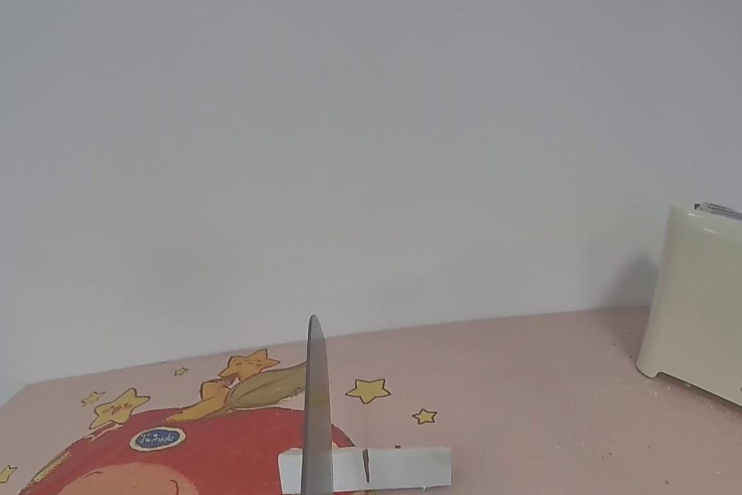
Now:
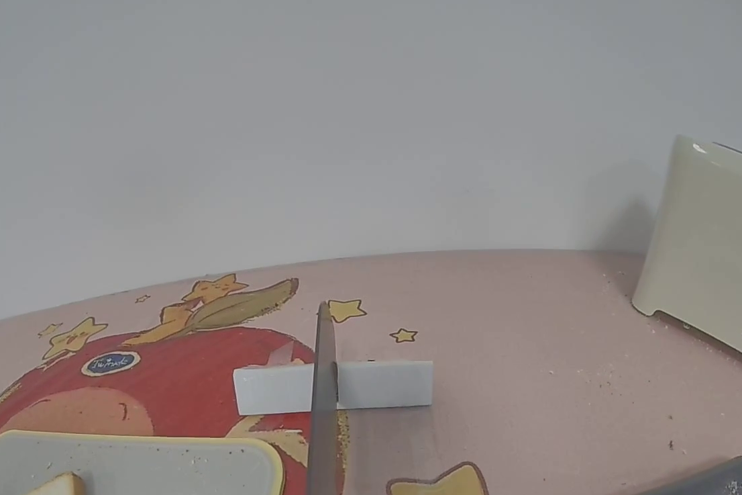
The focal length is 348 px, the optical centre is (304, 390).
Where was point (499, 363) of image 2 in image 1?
[510, 441]
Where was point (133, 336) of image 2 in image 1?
[176, 412]
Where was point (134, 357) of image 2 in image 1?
[179, 434]
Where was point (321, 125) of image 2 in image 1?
[342, 213]
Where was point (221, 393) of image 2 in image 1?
[265, 474]
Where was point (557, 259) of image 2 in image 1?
[565, 323]
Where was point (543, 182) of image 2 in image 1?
[550, 250]
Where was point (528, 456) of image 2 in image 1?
out of view
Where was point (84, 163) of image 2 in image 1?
[124, 245]
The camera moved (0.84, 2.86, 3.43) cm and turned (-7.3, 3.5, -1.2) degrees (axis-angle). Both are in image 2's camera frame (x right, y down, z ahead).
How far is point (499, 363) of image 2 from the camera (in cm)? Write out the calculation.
In image 1: (510, 441)
Lens distortion: too large to triangulate
Depth by eye ≈ 21.6 cm
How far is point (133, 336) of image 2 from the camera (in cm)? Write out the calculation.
In image 1: (176, 412)
Lens distortion: too large to triangulate
Depth by eye ≈ 32.6 cm
